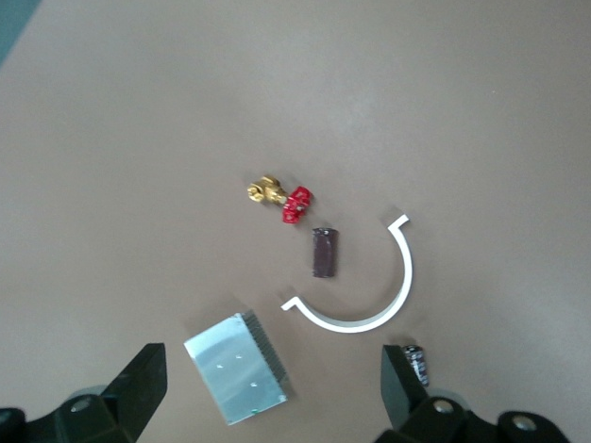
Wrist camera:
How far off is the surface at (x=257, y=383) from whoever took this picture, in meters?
0.481 m.
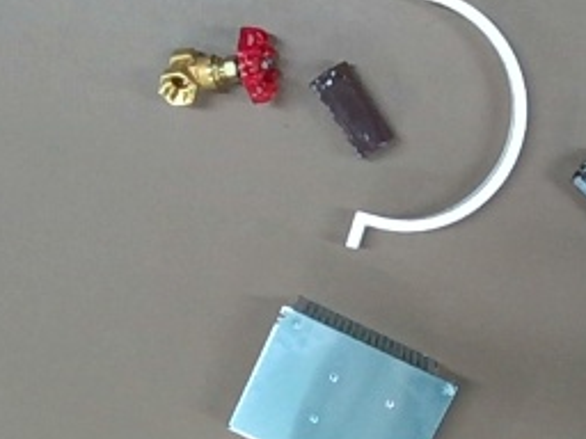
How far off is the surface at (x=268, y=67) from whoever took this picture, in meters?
0.581 m.
